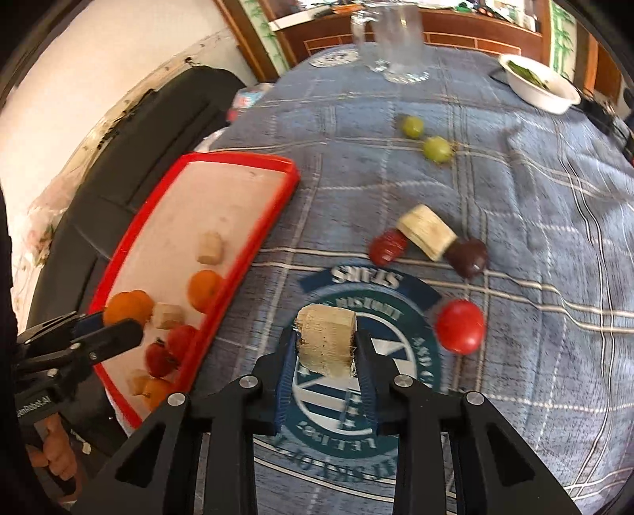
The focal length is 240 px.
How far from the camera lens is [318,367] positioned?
0.118 metres

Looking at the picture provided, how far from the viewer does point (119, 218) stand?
0.637 metres

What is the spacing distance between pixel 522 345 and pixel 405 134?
0.746 ft

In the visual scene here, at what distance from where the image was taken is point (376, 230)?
0.188 m

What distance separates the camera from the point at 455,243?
0.144 metres

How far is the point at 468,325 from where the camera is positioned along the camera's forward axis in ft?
0.386

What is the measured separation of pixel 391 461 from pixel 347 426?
0.039 meters

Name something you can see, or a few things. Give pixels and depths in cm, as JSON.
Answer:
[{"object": "red tomato", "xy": [461, 326], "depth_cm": 12.0}, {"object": "blue plaid tablecloth", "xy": [515, 238], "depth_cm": 13.9}, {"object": "pale fruit chunk", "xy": [326, 344], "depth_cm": 11.1}]

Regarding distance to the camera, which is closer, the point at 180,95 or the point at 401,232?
the point at 401,232

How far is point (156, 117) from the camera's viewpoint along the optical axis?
672 millimetres

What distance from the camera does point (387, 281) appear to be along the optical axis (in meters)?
0.168

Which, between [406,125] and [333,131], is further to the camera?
[333,131]

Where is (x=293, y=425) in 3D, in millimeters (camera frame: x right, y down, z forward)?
(-21, 104, 142)

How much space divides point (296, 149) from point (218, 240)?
0.141 meters

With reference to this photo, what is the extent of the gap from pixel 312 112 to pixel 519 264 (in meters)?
0.278

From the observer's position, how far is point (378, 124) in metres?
0.240

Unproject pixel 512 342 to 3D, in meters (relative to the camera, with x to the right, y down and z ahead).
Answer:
(0.125, 0.046, 0.120)
